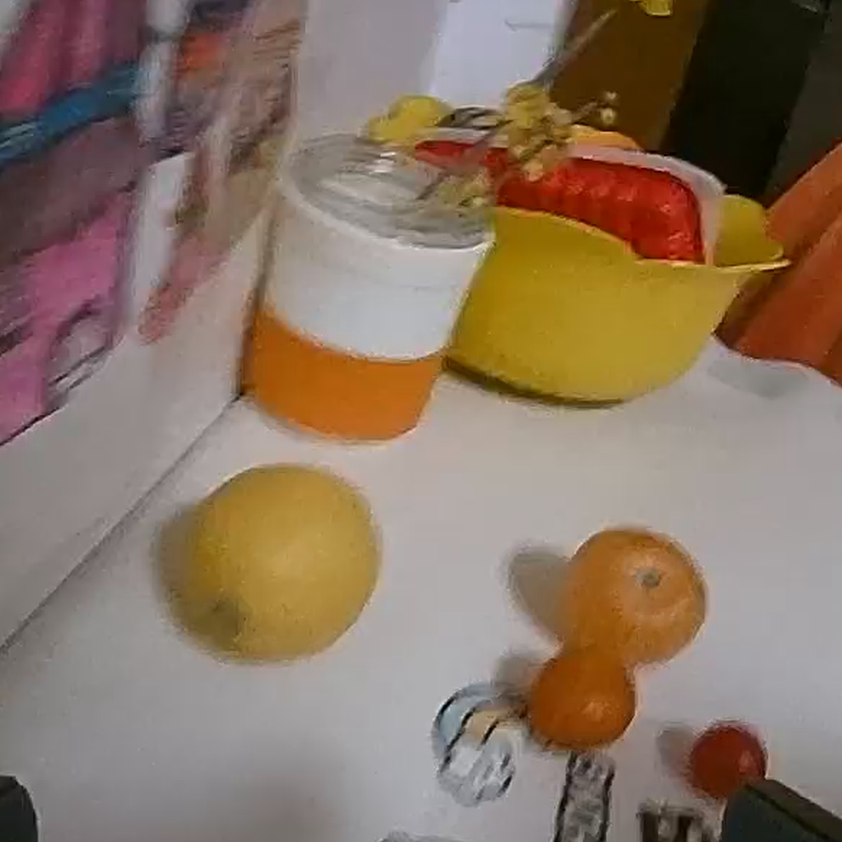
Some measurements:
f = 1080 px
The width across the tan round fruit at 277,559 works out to 5.8 cm.
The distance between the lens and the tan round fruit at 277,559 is 29.1 cm.
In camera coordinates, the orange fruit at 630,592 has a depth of 33.8 cm.
